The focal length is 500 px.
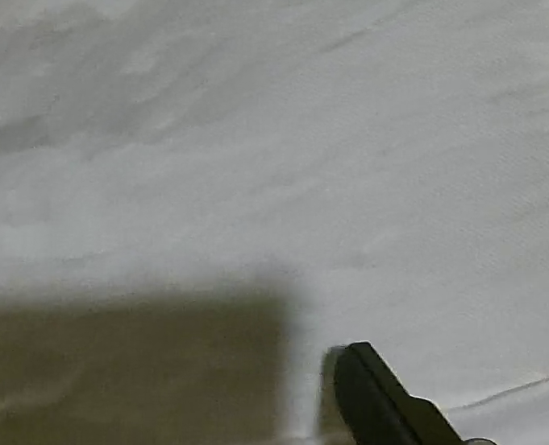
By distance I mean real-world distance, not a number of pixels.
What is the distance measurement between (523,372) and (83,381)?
0.136 m

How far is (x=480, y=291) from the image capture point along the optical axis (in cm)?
13.8

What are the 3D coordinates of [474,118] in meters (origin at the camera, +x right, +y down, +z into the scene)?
(0.060, -0.029, 0.136)

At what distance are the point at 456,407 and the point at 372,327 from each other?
41 millimetres

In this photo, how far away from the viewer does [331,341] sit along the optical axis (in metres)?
0.133

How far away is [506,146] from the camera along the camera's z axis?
13.7 cm

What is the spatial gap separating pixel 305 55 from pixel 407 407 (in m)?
0.090

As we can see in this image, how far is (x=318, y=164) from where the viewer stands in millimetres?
130

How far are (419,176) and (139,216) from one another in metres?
0.077

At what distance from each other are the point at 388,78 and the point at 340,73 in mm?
14

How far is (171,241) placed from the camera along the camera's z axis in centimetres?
12.8

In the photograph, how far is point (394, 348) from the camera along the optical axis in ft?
0.439

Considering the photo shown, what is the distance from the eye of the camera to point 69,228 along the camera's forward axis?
125mm

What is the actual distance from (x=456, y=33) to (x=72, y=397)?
0.502 feet

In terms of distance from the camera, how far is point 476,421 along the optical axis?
0.140 m

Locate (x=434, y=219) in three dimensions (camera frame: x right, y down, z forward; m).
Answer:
(0.045, -0.001, 0.135)

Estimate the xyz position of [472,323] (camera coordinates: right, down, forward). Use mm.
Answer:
(60, 29, 137)

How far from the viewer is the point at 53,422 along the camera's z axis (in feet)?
0.411
